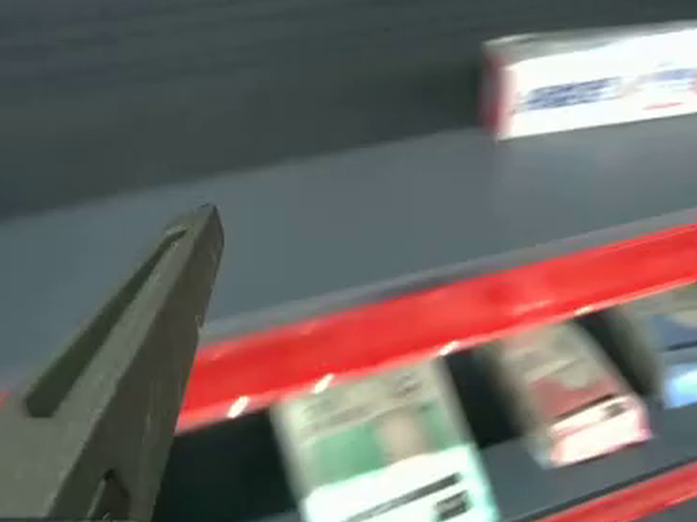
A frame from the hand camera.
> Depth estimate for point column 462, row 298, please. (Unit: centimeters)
35.5 cm.
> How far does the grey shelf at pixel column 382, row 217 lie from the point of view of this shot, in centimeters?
39.8 cm.
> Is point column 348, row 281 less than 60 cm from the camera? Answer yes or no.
Yes.
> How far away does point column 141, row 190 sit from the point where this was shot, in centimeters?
45.3 cm.
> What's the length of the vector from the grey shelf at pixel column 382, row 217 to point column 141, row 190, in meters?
0.174 m.
